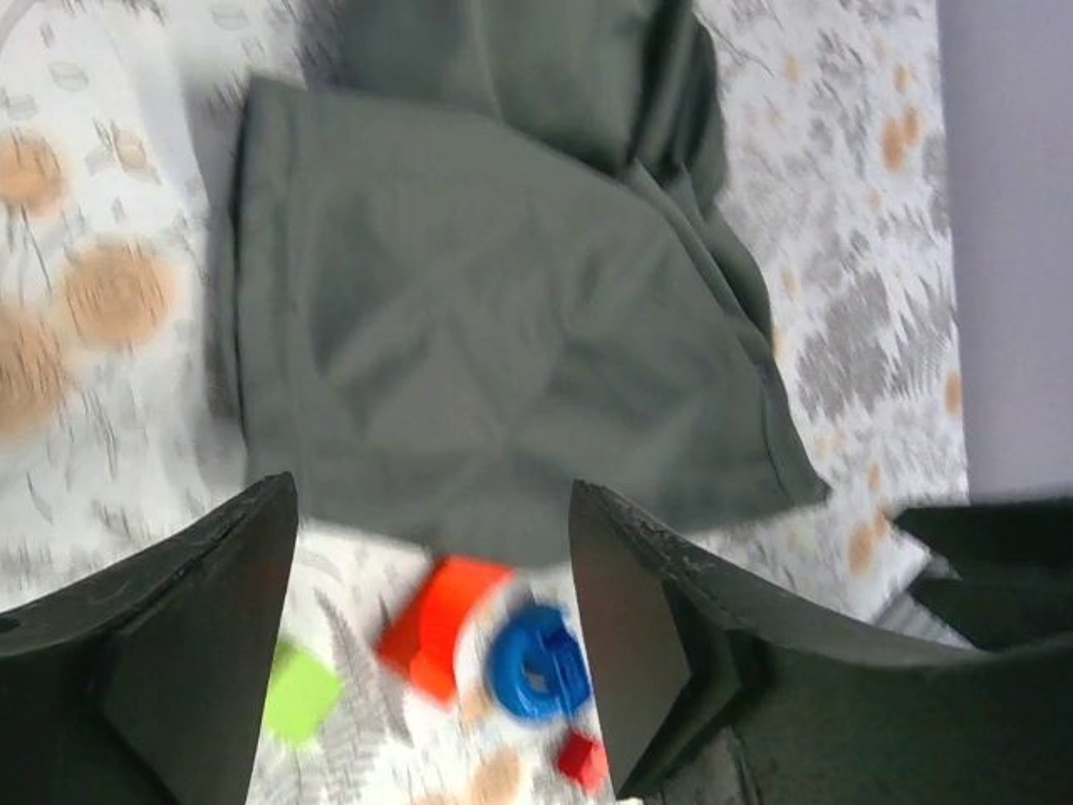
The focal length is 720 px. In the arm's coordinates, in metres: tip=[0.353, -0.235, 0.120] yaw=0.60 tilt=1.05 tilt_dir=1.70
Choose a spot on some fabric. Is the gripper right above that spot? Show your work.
Fabric: at (505, 339)
Spot straight below the gripper: (230, 469)
Gap right in the picture ≈ 0.090 m
Gap up in the picture ≈ 0.045 m
Picture right, in the arm's axes = (cos(yaw), sin(yaw)) = (cos(0.60), sin(0.60)) = (0.825, 0.565)
Picture up, in the arm's axes = (-sin(yaw), cos(yaw)) = (-0.565, 0.825)
Move = gap right × picture right + gap up × picture up = 0.090 × (0.825, 0.565) + 0.045 × (-0.565, 0.825) = (0.049, 0.088) m
Target = tip + move = (0.353, -0.235) + (0.049, 0.088) = (0.402, -0.147) m
Length of the move = √(0.049² + 0.088²) = 0.101 m
Lined up (within 0.02 m)? 0.101 ≥ 0.02, so no
